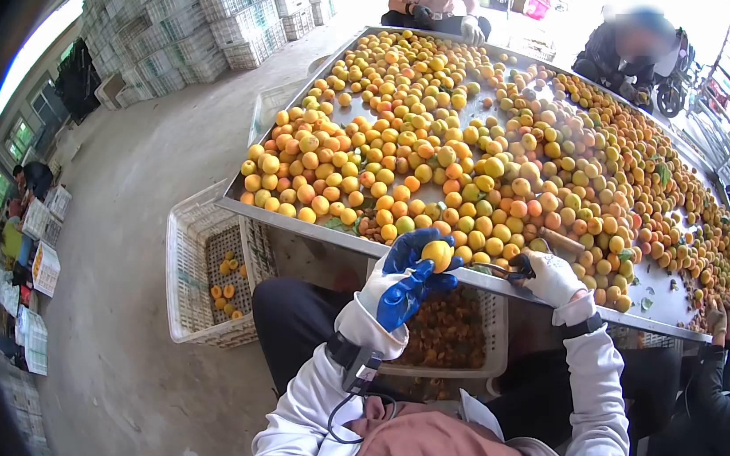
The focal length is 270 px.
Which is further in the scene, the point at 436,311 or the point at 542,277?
the point at 436,311

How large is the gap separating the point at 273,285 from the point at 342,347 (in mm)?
188

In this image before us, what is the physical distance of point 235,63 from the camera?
5.484 ft

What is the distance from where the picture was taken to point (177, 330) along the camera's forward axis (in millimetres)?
663

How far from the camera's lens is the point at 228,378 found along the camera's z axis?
0.799m

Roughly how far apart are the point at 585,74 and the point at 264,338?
62.30 inches

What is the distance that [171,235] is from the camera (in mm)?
820

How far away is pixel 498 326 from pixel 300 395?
0.504 metres

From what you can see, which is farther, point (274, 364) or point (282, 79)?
point (282, 79)

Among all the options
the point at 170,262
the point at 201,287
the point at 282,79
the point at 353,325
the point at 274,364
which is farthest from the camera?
the point at 282,79

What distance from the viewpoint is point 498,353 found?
54.9 centimetres

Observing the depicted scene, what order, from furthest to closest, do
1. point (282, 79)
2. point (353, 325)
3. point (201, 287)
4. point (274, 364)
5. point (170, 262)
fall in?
point (282, 79), point (201, 287), point (170, 262), point (274, 364), point (353, 325)

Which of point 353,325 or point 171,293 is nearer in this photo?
point 353,325

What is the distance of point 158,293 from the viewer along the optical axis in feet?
3.094

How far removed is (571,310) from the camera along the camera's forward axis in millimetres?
306

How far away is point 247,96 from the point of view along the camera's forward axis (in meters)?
1.530

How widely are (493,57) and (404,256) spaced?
101.3 centimetres

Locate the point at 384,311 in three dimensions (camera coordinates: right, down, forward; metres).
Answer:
(0.025, 0.108, 0.339)

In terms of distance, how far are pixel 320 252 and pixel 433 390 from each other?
24.21 inches

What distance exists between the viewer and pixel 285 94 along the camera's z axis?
1109mm

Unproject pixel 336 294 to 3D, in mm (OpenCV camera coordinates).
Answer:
(-58, 134, 537)

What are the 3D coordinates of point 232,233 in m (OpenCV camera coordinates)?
(-0.575, 0.016, 1.081)

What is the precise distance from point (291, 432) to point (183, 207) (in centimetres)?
91.3
